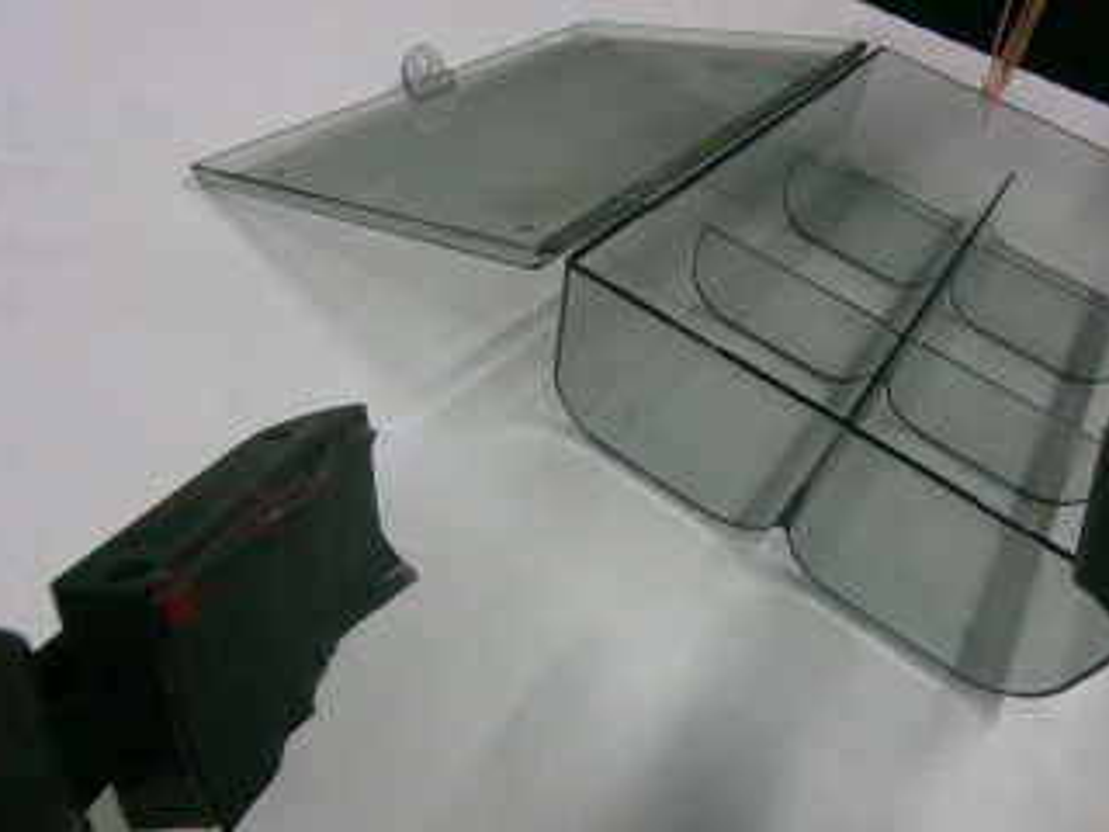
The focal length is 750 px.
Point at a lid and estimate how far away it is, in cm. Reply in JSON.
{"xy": [493, 161], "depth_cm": 24.4}
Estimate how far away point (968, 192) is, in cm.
26.9
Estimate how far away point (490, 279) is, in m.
0.20
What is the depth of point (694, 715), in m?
0.14
